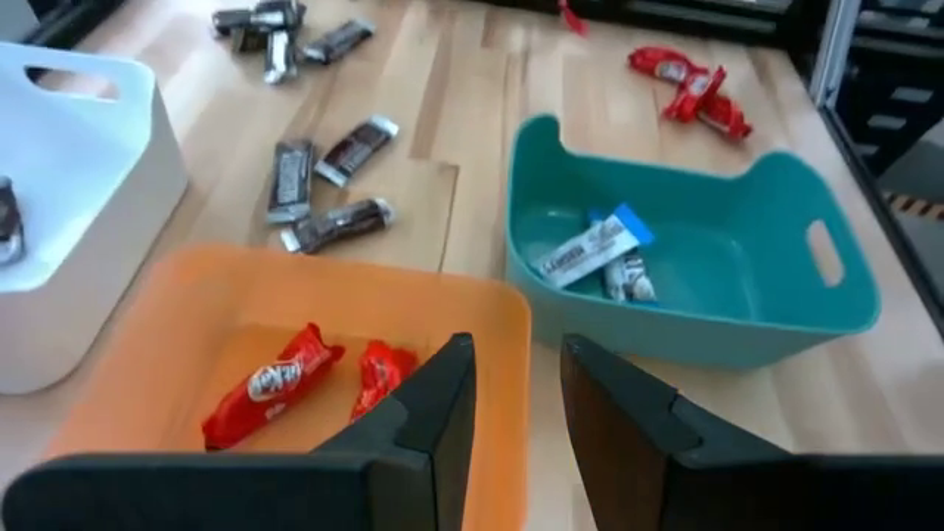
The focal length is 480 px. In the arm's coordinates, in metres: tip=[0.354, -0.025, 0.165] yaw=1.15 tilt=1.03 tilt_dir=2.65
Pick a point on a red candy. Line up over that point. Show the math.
Red candy: at (276, 385)
Spot straight below the gripper: (457, 514)
Error right in the image ≈ -0.097 m
Error up in the image ≈ 0.052 m
Image right, in the arm's axes = (cos(yaw), sin(yaw)) = (cos(1.15), sin(1.15)) = (0.408, 0.913)
Image up, in the arm's axes = (-sin(yaw), cos(yaw)) = (-0.913, 0.408)
Move = error right × image right + error up × image up = -0.097 × (0.408, 0.913) + 0.052 × (-0.913, 0.408) = (-0.087, -0.067) m
Target = tip + move = (0.354, -0.025) + (-0.087, -0.067) = (0.267, -0.092) m
Distance to move = √((-0.087)² + (-0.067)²) = 0.110 m
Lined up before the move (within 0.02 m)? 0.110 ≥ 0.02, so no
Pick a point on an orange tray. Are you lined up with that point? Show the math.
Orange tray: at (227, 300)
Spot straight below the gripper: (457, 514)
Error right in the image ≈ -0.136 m
Error up in the image ≈ 0.101 m
Image right, in the arm's axes = (cos(yaw), sin(yaw)) = (cos(1.15), sin(1.15)) = (0.408, 0.913)
Image up, in the arm's axes = (-sin(yaw), cos(yaw)) = (-0.913, 0.408)
Move = error right × image right + error up × image up = -0.136 × (0.408, 0.913) + 0.101 × (-0.913, 0.408) = (-0.148, -0.083) m
Target = tip + move = (0.354, -0.025) + (-0.148, -0.083) = (0.206, -0.108) m
Distance to move = √((-0.148)² + (-0.083)²) = 0.170 m
Lined up (within 0.02 m)? 0.170 ≥ 0.02, so no
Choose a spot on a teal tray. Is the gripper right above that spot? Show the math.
Teal tray: at (748, 309)
Spot straight below the gripper: (457, 514)
Error right in the image ≈ 0.198 m
Error up in the image ≈ 0.133 m
Image right, in the arm's axes = (cos(yaw), sin(yaw)) = (cos(1.15), sin(1.15)) = (0.408, 0.913)
Image up, in the arm's axes = (-sin(yaw), cos(yaw)) = (-0.913, 0.408)
Move = error right × image right + error up × image up = 0.198 × (0.408, 0.913) + 0.133 × (-0.913, 0.408) = (-0.041, 0.235) m
Target = tip + move = (0.354, -0.025) + (-0.041, 0.235) = (0.313, 0.210) m
Distance to move = √((-0.041)² + 0.235²) = 0.239 m
Lined up (within 0.02 m)? 0.239 ≥ 0.02, so no
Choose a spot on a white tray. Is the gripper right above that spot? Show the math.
White tray: at (90, 154)
Spot straight below the gripper: (457, 514)
Error right in the image ≈ -0.274 m
Error up in the image ≈ 0.225 m
Image right, in the arm's axes = (cos(yaw), sin(yaw)) = (cos(1.15), sin(1.15)) = (0.408, 0.913)
Image up, in the arm's axes = (-sin(yaw), cos(yaw)) = (-0.913, 0.408)
Move = error right × image right + error up × image up = -0.274 × (0.408, 0.913) + 0.225 × (-0.913, 0.408) = (-0.317, -0.158) m
Target = tip + move = (0.354, -0.025) + (-0.317, -0.158) = (0.037, -0.183) m
Distance to move = √((-0.317)² + (-0.158)²) = 0.354 m
Lined up (within 0.02 m)? 0.354 ≥ 0.02, so no
